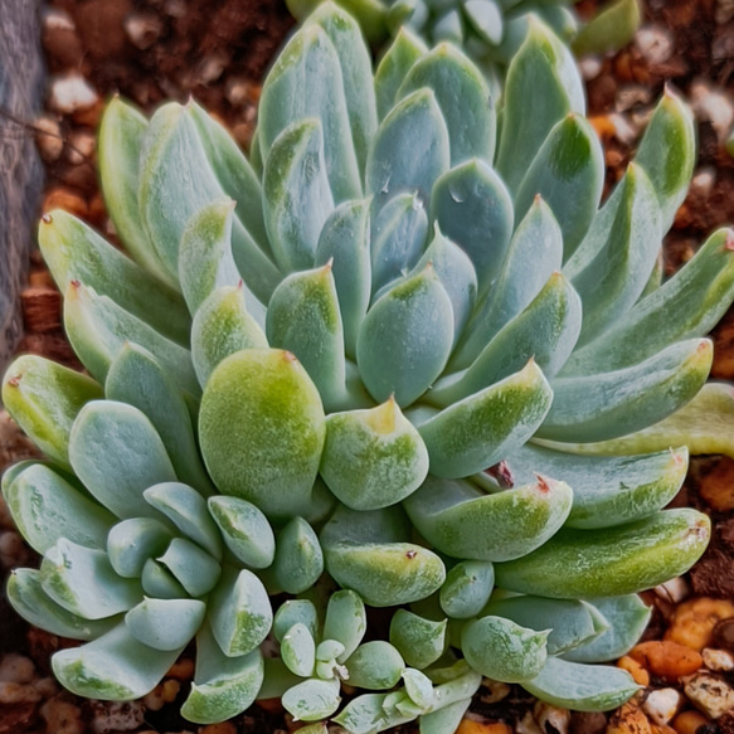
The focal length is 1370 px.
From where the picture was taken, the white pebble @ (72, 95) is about 11.0 inches away.
